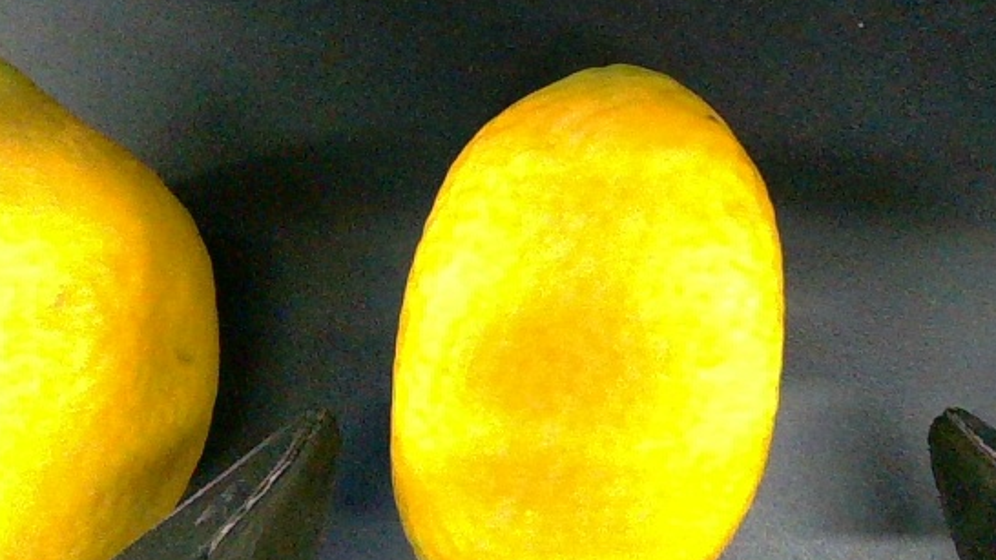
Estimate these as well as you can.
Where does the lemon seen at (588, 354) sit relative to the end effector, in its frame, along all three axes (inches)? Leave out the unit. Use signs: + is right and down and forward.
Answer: -0.2, -0.8, -0.4
